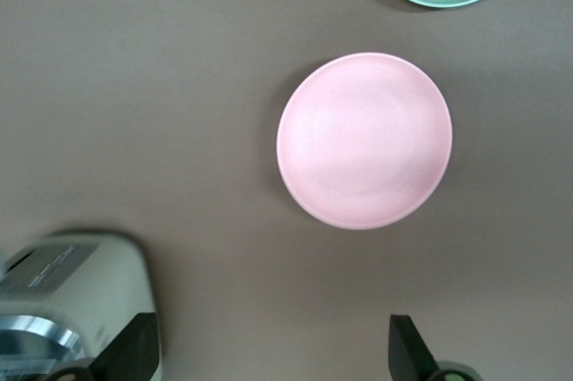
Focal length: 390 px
Before I do anything, I need to know how wide the pink plate is. Report lengths in cm.
Answer:
19.6
What's the z-distance of the pink plate from the camera? Report lengths in cm.
Answer:
45.9
